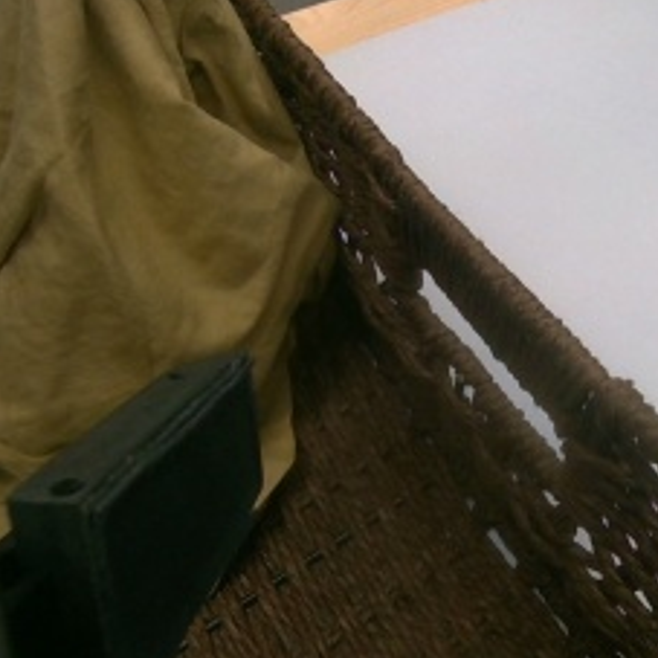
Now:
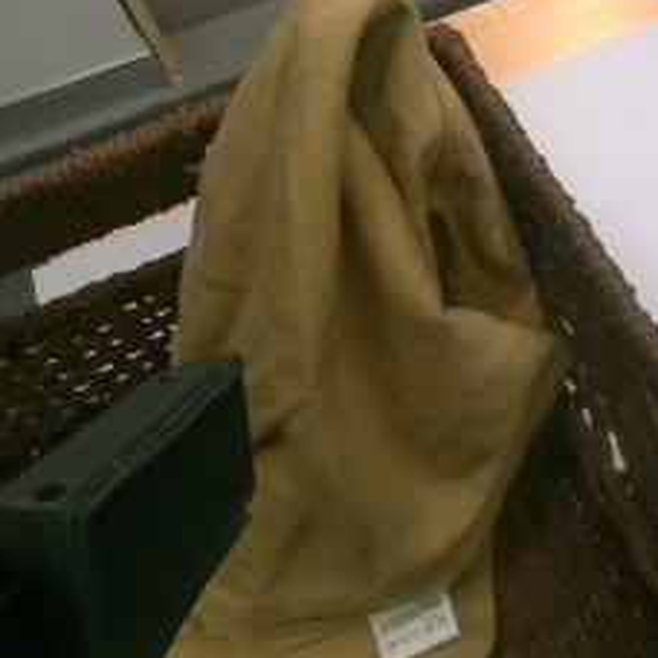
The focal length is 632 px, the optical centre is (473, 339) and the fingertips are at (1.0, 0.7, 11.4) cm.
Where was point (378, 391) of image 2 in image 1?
[145, 187]
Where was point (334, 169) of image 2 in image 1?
out of view
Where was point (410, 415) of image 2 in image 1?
[176, 213]
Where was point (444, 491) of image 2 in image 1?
[221, 297]
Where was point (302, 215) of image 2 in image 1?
out of view
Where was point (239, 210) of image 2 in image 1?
[6, 34]
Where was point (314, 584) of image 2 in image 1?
[100, 383]
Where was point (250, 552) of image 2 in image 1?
[31, 345]
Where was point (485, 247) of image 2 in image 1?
[247, 100]
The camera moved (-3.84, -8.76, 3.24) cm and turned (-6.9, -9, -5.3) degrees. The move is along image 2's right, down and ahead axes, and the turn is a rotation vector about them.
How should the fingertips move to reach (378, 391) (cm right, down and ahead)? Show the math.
In image 1: (145, 187)
Lens distortion: small
Without the rotation = (145, 187) rotated by (6.9, 9, 5.3) degrees = (271, 92)
Disparity in y = 92 - 391 = -299 px
Pixels from centre = 92 - 339 = -247 px
Depth = (focal length * move down - pixels from centre * move ahead) / disparity = (632 * (-8.76) - (-247) * 3.24) / (-299) = (-5536.32 - (-800.28)) / (-299) = -4736.04 / (-299) = 15.8 cm
Right of the camera = (x - centre x) * depth / focal length = (378 - 473) * 15.8 / 632 = -2.4 cm
Down from the camera = (y - centre y) * depth / focal length = (391 - 339) * 15.8 / 632 = 1.3 cm
From the fingertips = (right, down, depth) - fingertips = (-2.4, 1.3, 15.8) - (1.0, 0.7, 11.4) = (-3.4, 0.6, 4.4) cm
If I closed now, would that point be between the fingertips? no
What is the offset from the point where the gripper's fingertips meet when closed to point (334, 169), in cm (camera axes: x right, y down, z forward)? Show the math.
In image 1: out of view, so can't triangulate
Depth by eye ~ 12.6 cm
Right of the camera = (x - centre x) * depth / focal length = (334 - 473) * 12.6 / 632 = -2.8 cm
Down from the camera = (y - centre y) * depth / focal length = (169 - 339) * 12.6 / 632 = -3.4 cm
From the fingertips = (right, down, depth) - fingertips = (-2.8, -3.4, 12.6) - (1.0, 0.7, 11.4) = (-3.8, -4.1, 1.2) cm
If I closed now, would that point be between the fingertips? no
